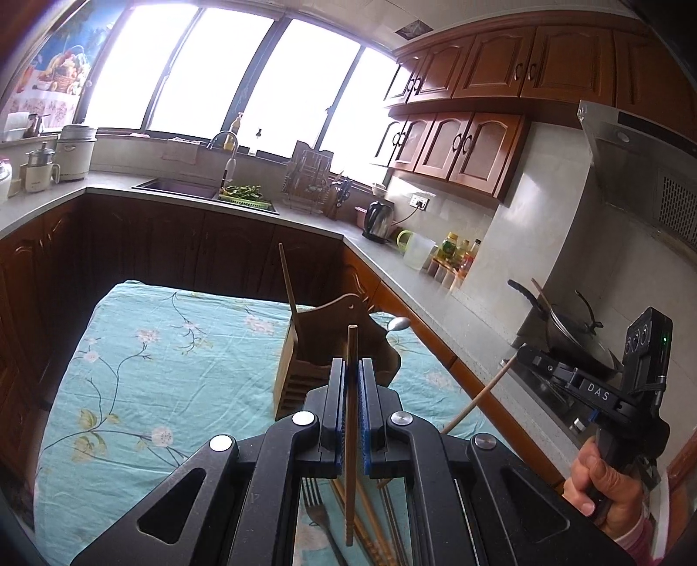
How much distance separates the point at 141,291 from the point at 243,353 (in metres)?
0.243

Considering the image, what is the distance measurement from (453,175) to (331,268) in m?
0.764

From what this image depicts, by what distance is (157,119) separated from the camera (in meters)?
1.224

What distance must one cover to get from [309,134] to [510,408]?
1.759 m

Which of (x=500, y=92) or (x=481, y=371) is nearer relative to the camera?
(x=481, y=371)

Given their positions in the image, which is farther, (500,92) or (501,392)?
(500,92)

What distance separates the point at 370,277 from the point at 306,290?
0.313 meters

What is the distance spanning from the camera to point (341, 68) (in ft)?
4.441

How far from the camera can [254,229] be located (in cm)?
109.2

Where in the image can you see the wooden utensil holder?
(331, 348)

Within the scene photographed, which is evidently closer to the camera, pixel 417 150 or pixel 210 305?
pixel 210 305

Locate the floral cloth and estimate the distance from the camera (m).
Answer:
(174, 348), 0.318 m

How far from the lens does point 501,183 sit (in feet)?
3.122

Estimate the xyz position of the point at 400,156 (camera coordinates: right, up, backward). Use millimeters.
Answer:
(311, 919, -1622)

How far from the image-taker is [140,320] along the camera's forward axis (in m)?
0.334

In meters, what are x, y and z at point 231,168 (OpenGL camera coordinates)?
(-0.687, 0.732, -1.343)

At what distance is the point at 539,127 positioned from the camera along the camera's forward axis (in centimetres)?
80.7

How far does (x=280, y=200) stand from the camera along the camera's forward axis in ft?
4.999

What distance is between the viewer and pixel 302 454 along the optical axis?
66 millimetres
